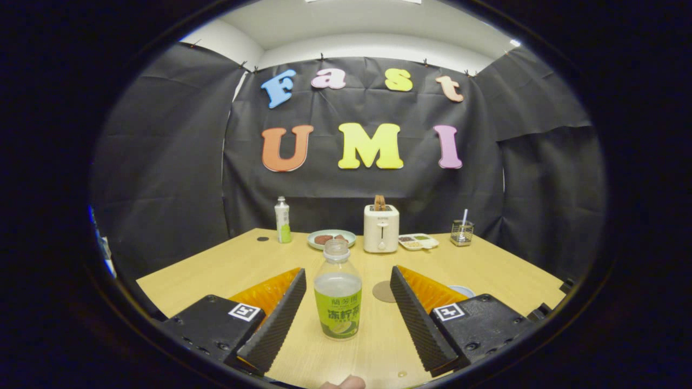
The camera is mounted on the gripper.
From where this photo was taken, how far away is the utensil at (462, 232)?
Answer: 62.2 centimetres.
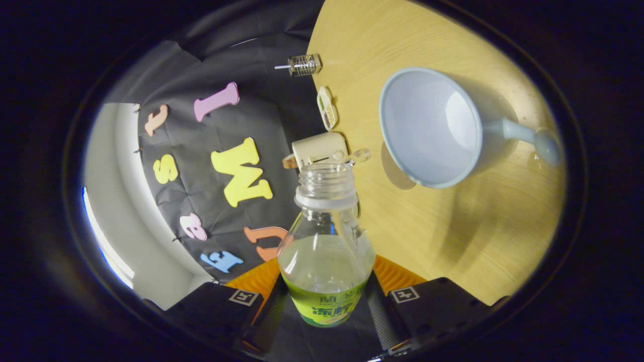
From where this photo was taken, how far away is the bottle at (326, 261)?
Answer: 8.2 centimetres.
